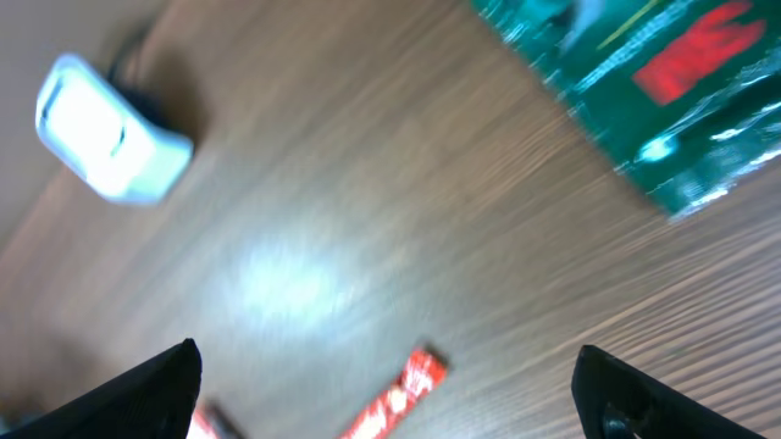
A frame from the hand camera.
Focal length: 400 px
The gripper's remaining advance to be level with the green packet at [660, 67] is 7.9 in.
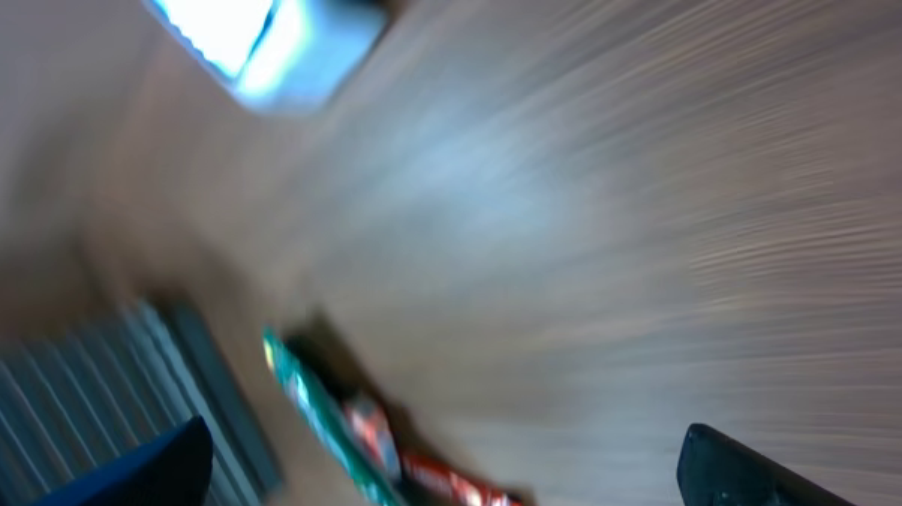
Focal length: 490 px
The gripper's remaining advance to be level with the green packet at [301, 383] is 11.7 in.
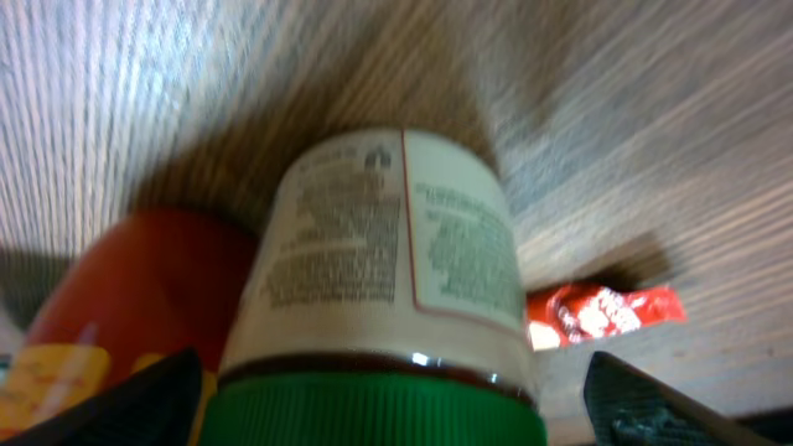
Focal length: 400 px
The gripper's remaining advance to be level with the small red sachet at [579, 311] is 1.9 in.
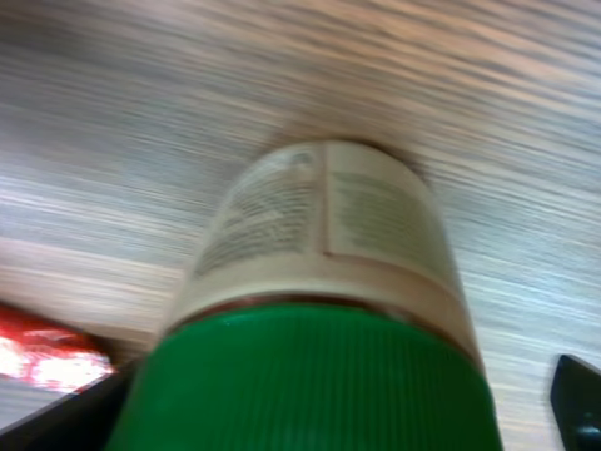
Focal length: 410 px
The gripper's remaining advance to be level with the small red sachet at [19, 346] is 1.7 in.
